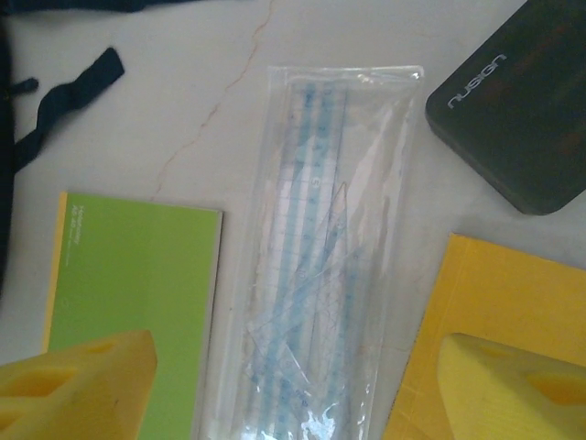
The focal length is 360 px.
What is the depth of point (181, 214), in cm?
22.5
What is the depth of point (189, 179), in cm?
22.9
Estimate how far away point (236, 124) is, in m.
0.218
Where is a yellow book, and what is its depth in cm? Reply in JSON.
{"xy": [485, 293], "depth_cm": 15.3}
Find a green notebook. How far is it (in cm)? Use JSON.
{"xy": [137, 275], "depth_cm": 23.7}
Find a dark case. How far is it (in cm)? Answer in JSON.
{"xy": [517, 101], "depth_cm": 14.1}
